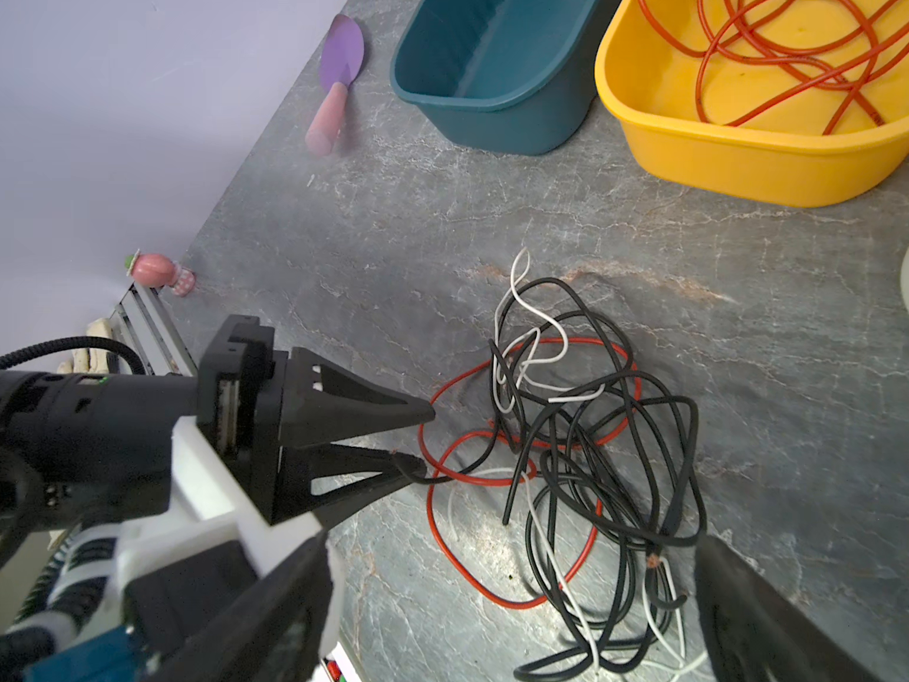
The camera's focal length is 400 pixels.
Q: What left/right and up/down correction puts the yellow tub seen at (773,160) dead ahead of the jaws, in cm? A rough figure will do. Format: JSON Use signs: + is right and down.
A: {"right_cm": 12, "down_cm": -7}
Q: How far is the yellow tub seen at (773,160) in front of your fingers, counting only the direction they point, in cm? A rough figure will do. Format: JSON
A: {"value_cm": 13}
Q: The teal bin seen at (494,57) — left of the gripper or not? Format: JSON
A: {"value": true}
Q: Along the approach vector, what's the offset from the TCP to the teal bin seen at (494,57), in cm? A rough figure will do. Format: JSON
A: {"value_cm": 37}
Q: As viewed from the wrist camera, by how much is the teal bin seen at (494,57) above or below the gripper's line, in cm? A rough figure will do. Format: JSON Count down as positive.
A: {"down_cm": -13}
